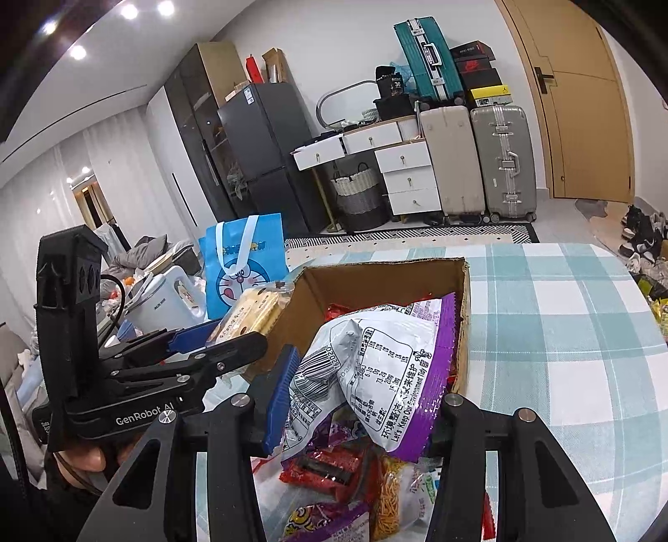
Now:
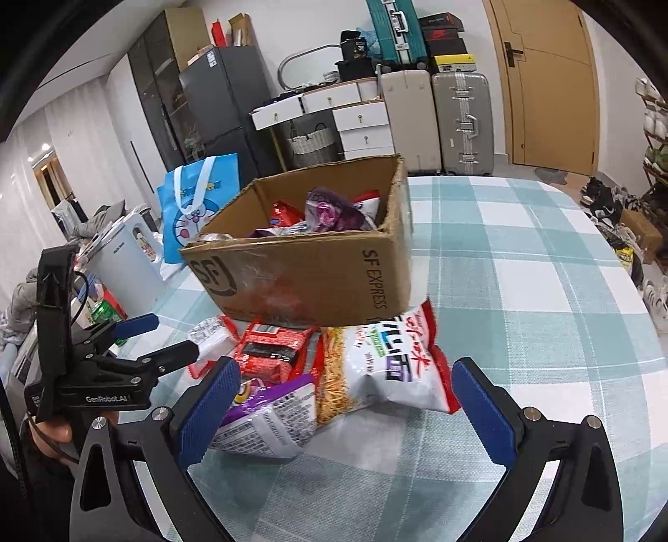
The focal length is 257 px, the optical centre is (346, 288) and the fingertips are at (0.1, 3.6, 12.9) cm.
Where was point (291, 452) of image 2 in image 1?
out of view
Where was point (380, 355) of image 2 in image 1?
[432, 502]
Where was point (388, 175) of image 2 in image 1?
[449, 281]
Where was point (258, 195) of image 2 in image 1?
[311, 288]
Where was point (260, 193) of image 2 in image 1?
[313, 286]
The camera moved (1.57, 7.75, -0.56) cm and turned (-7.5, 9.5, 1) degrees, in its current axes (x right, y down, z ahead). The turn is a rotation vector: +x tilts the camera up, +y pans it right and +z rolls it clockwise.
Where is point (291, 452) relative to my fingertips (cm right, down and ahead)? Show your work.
In image 1: out of view, so can't triangulate
Depth by eye ≈ 12.7 cm
Right of the camera ≈ -3.3 cm
Down from the camera ≈ 9.7 cm
From the fingertips = (right, down, depth) − fingertips = (-3.3, 9.7, 12.7) − (0.1, 3.6, 12.9) = (-3.4, 6.1, -0.2) cm
Would the fingertips close on that exact spot? no
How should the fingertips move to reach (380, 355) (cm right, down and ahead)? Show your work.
In image 1: (432, 502)
Lens distortion: too large to triangulate
Depth by eye ≈ 14.0 cm
Right of the camera ≈ 1.9 cm
Down from the camera ≈ 3.8 cm
From the fingertips = (right, down, depth) − fingertips = (1.9, 3.8, 14.0) − (0.1, 3.6, 12.9) = (1.8, 0.2, 1.1) cm
Would the fingertips close on that exact spot? maybe
